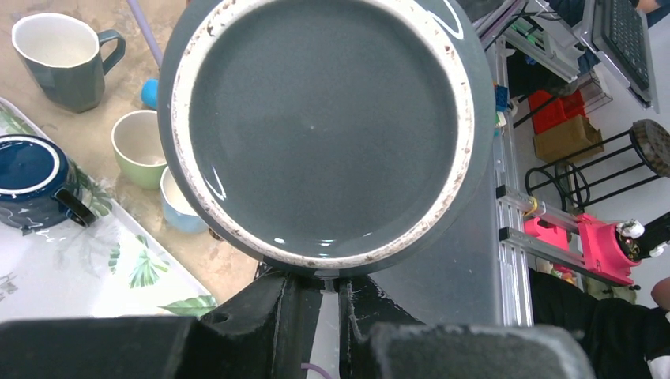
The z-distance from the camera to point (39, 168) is 366 mm.
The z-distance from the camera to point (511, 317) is 701 mm.
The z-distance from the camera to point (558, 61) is 1258 mm.
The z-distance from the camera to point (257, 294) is 88 mm.
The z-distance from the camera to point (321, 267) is 97 mm.
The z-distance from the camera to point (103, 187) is 468 mm.
